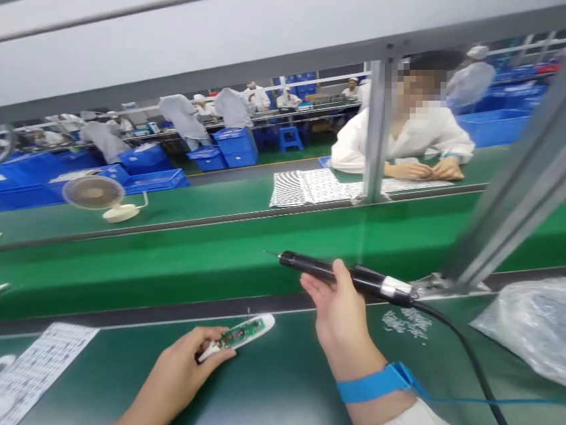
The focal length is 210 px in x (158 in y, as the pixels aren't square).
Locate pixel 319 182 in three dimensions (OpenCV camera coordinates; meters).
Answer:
(0.145, -0.157, 0.810)

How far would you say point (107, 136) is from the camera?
141.30 inches

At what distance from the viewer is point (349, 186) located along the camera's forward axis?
0.754m

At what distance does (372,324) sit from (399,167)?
2.027ft

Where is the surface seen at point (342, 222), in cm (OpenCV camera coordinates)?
(16.8, 3.6, 59.4)

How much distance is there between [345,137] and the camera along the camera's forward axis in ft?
2.790

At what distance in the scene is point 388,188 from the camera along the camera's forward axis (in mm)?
687

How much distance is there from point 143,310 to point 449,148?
113.9 centimetres

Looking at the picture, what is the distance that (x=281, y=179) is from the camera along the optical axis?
872mm

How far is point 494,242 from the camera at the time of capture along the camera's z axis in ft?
0.810

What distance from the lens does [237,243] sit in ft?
1.883

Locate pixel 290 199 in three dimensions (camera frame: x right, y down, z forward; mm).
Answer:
(25, -62, 719)

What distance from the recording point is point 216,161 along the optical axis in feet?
10.987

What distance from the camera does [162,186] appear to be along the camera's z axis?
216.6cm
